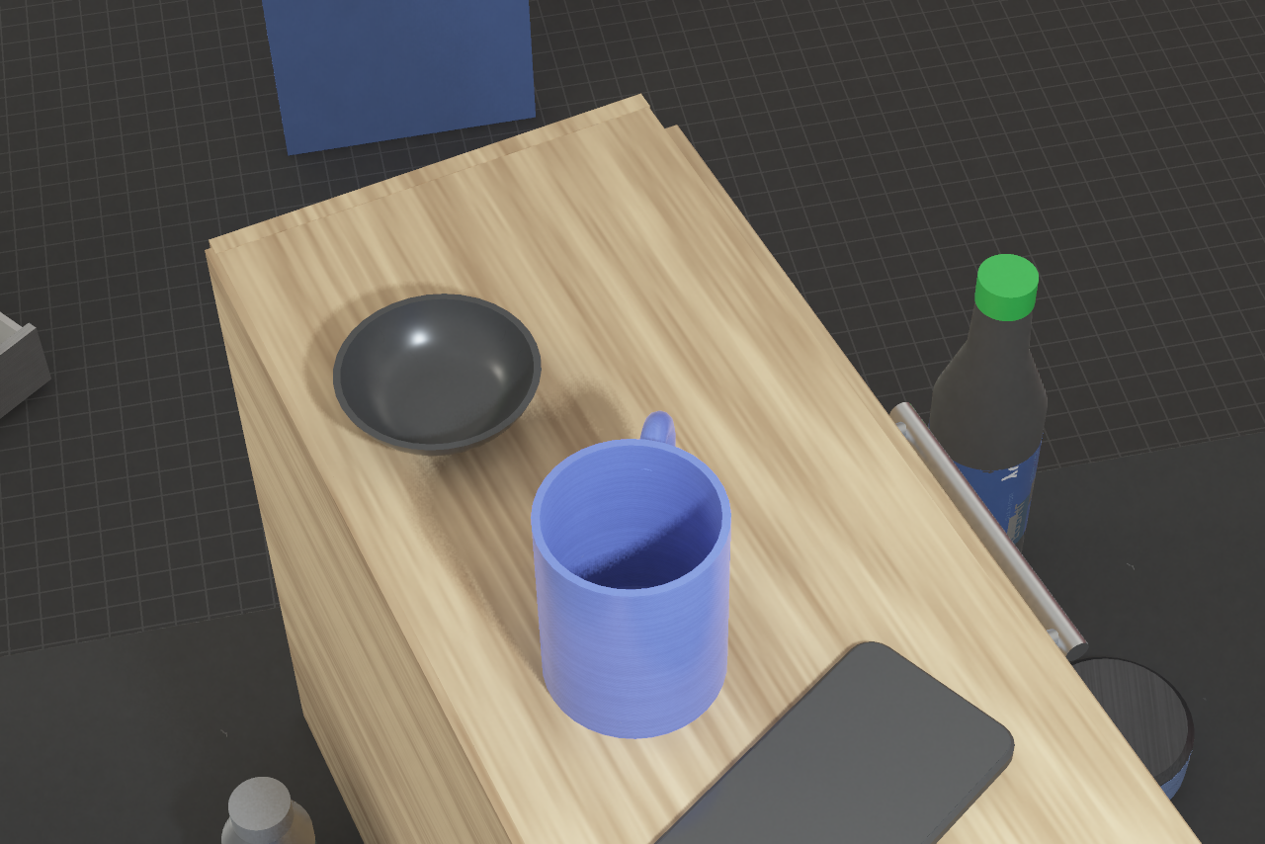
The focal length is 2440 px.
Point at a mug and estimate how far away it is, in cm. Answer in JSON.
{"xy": [632, 543], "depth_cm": 90.2}
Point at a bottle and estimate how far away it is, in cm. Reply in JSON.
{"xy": [996, 395], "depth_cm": 124.3}
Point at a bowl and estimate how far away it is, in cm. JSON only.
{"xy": [437, 374], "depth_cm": 99.2}
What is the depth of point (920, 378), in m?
2.719
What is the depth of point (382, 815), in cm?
115.8
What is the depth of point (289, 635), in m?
1.254
